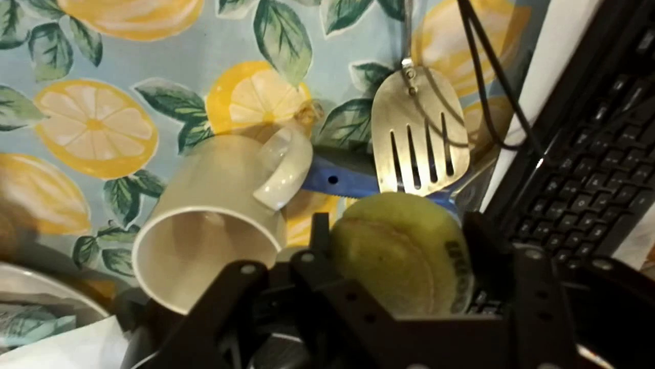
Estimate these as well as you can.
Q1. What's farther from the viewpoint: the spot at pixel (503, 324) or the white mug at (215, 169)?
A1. The white mug at (215, 169) is deeper.

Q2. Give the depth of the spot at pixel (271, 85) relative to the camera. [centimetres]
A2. Estimated at 25.2 centimetres.

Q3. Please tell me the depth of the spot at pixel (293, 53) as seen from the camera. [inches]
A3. I'd say 9.6 inches.

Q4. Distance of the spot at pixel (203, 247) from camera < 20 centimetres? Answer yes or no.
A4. No.

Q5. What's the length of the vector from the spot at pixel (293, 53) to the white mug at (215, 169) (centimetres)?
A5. It's about 9.1 centimetres.

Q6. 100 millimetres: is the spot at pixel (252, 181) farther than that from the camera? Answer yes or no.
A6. Yes.

